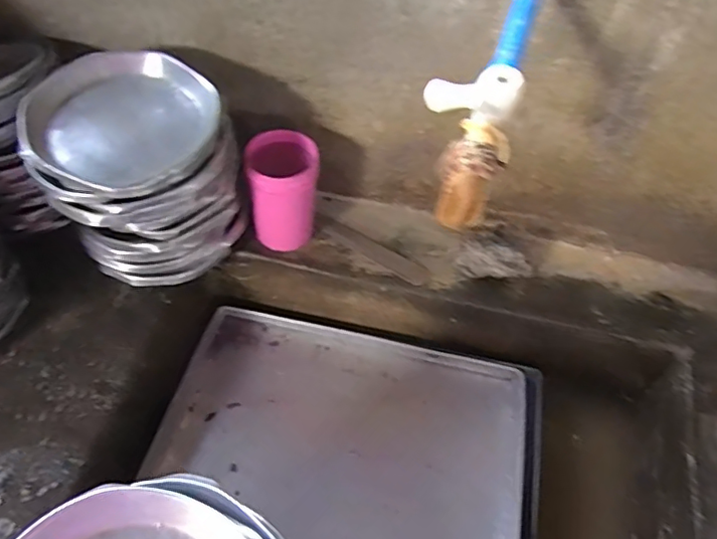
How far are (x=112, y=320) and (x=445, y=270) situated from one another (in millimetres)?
431

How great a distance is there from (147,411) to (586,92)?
61.4cm

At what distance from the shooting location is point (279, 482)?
2.309 feet

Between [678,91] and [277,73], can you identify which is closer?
[678,91]

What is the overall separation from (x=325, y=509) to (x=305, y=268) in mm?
303

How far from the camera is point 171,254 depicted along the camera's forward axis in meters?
0.697

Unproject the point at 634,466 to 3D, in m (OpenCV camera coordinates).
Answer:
(0.344, 0.249, 0.745)

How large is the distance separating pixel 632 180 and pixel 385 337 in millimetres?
367

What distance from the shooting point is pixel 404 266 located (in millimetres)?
788

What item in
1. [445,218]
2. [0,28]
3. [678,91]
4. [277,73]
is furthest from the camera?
[0,28]

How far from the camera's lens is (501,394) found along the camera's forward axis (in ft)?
2.535

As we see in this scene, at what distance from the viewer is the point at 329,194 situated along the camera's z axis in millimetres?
829

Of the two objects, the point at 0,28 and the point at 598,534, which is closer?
the point at 598,534

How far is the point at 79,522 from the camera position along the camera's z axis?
370 mm

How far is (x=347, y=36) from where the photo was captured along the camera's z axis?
642 millimetres

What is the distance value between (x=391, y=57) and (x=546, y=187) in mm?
260

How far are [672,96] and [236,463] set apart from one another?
2.082 ft

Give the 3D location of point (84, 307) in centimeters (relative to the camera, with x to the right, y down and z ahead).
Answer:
(-34.1, 4.7, 69.5)

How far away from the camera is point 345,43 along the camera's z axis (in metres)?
0.648

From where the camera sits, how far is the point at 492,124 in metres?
0.416

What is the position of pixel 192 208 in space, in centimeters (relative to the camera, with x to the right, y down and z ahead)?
(-18.5, -6.7, 63.3)

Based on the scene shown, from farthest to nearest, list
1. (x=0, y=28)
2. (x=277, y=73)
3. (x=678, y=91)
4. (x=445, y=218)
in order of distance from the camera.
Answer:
(x=0, y=28)
(x=277, y=73)
(x=678, y=91)
(x=445, y=218)

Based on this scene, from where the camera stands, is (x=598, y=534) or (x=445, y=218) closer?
(x=445, y=218)
